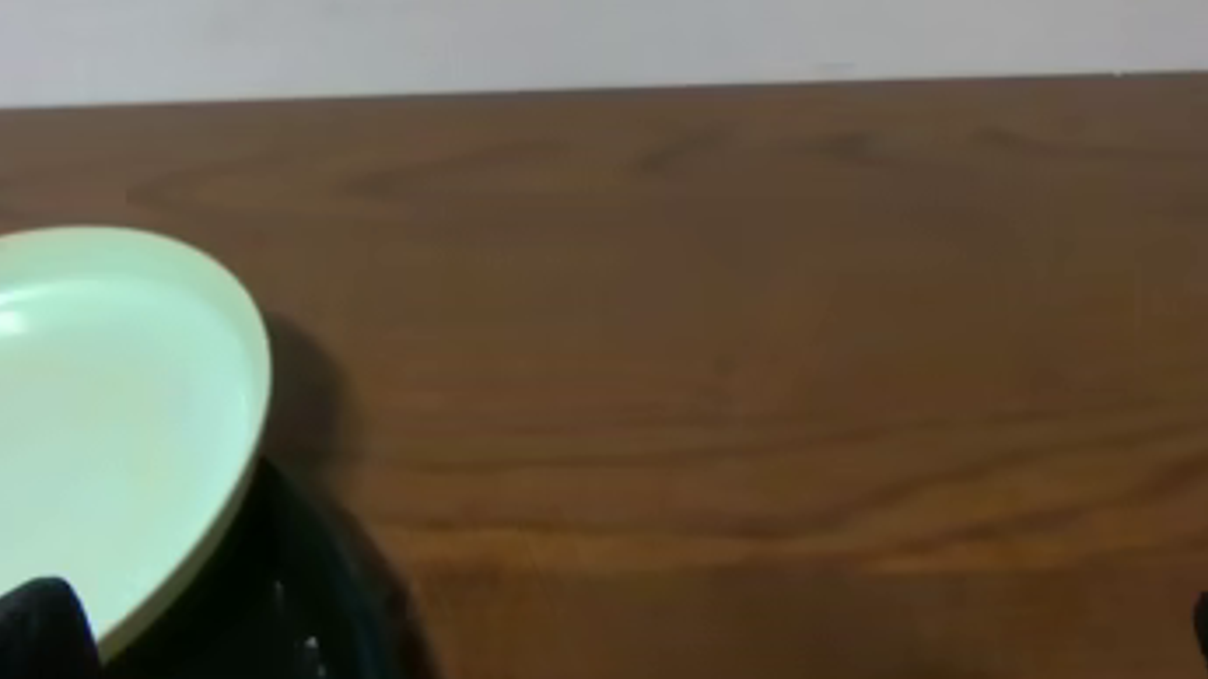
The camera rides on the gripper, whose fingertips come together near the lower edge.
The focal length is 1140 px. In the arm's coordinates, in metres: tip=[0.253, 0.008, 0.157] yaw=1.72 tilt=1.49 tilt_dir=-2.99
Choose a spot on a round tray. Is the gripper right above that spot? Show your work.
Round tray: at (285, 645)
Where the gripper would land: below the image
Gap right in the image ≈ -0.093 m
Gap up in the image ≈ 0.139 m
Image right, in the arm's axes = (cos(yaw), sin(yaw)) = (cos(1.72), sin(1.72)) = (-0.149, 0.989)
Image up, in the arm's axes = (-sin(yaw), cos(yaw)) = (-0.989, -0.149)
Move = gap right × image right + gap up × image up = -0.093 × (-0.149, 0.989) + 0.139 × (-0.989, -0.149) = (-0.124, -0.113) m
New position = tip + move = (0.253, 0.008) + (-0.124, -0.113) = (0.129, -0.105) m
Distance to move = √((-0.124)² + (-0.113)²) = 0.168 m
Lined up (within 0.02 m)? 0.168 ≥ 0.02, so no
